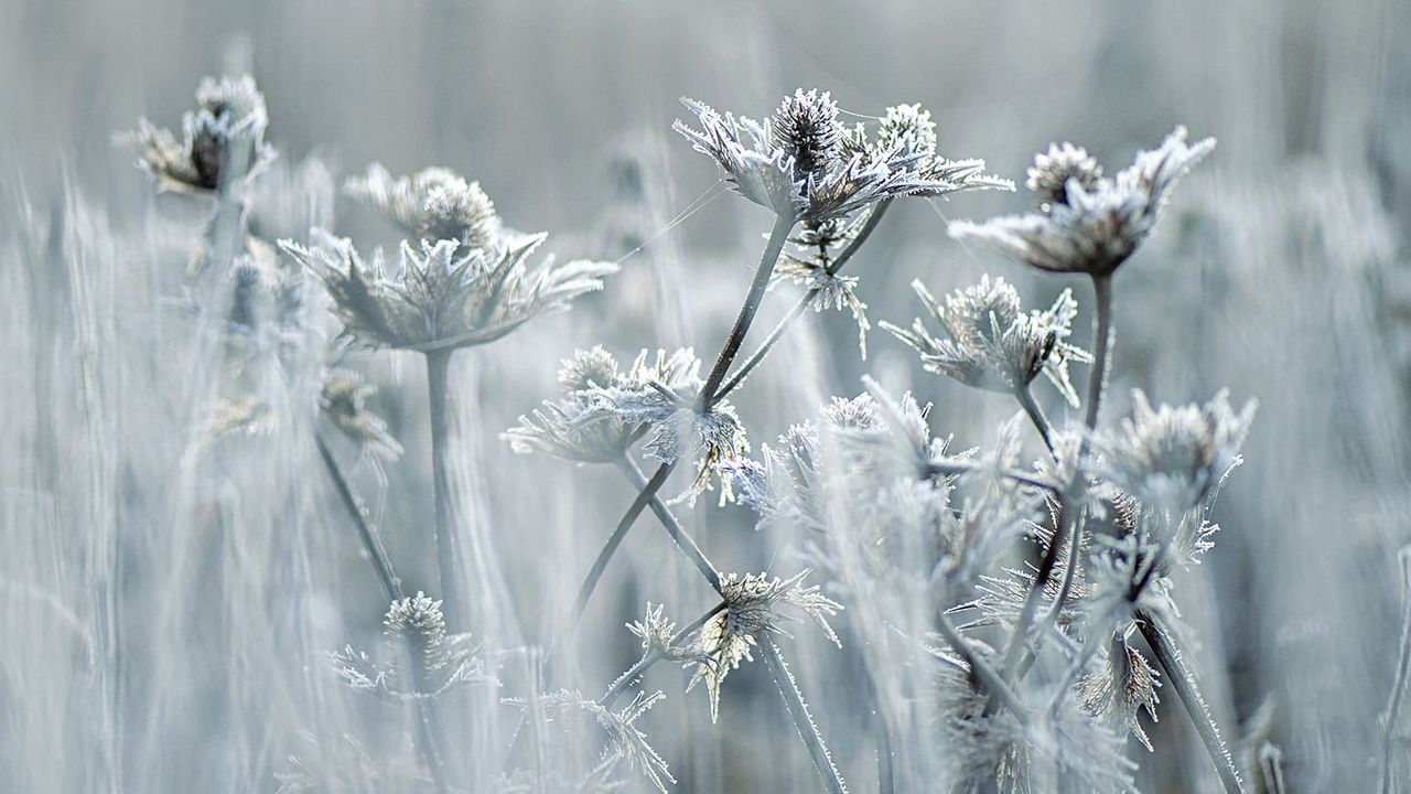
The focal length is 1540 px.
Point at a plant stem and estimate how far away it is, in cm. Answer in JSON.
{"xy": [1073, 485], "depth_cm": 22.7}
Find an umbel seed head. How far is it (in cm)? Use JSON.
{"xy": [807, 131], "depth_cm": 25.9}
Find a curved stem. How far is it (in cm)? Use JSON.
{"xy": [443, 481], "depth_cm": 28.3}
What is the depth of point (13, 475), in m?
0.301
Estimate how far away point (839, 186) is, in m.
0.258
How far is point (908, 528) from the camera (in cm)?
22.6
